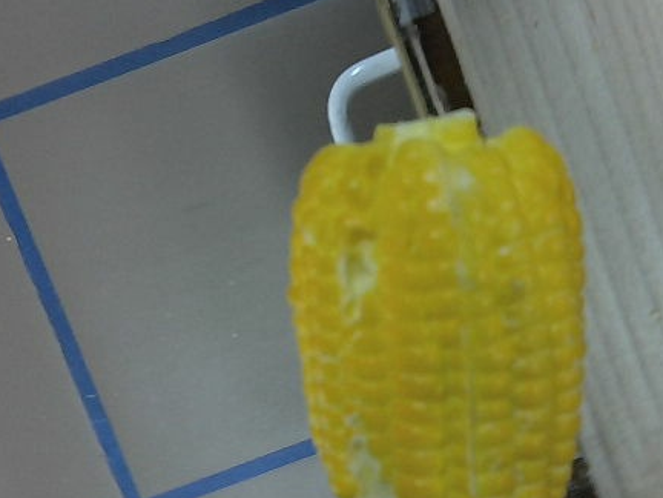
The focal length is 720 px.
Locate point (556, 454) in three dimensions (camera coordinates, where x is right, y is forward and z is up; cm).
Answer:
(3.7, 11.7, -3.4)

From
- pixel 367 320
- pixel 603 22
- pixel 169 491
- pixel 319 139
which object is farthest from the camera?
pixel 169 491

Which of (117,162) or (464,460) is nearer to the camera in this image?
(464,460)

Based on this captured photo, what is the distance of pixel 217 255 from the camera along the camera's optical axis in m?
0.417

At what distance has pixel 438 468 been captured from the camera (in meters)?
0.112

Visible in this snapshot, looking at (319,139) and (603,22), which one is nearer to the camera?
(603,22)

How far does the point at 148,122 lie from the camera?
0.406 meters

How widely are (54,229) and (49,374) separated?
0.275ft

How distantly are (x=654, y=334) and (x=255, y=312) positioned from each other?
0.220 meters

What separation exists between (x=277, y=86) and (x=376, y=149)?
298 millimetres

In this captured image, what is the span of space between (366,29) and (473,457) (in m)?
0.322

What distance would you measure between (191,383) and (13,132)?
0.560 ft

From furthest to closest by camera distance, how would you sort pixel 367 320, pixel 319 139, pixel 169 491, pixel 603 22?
pixel 169 491 → pixel 319 139 → pixel 603 22 → pixel 367 320

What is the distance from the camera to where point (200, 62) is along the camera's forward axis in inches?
15.72

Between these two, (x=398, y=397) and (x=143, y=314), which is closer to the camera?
(x=398, y=397)

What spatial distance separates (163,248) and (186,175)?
0.043m

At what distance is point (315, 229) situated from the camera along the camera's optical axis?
11.4 cm

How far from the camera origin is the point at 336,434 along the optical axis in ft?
0.391

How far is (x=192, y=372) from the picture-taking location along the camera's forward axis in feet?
1.410

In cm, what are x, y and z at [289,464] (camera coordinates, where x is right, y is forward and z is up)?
(-2.5, 43.8, -13.0)

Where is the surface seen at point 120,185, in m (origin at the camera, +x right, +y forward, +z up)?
(-0.117, 0.412, 0.036)

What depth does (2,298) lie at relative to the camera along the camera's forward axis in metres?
0.418

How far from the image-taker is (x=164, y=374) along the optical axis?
430 mm
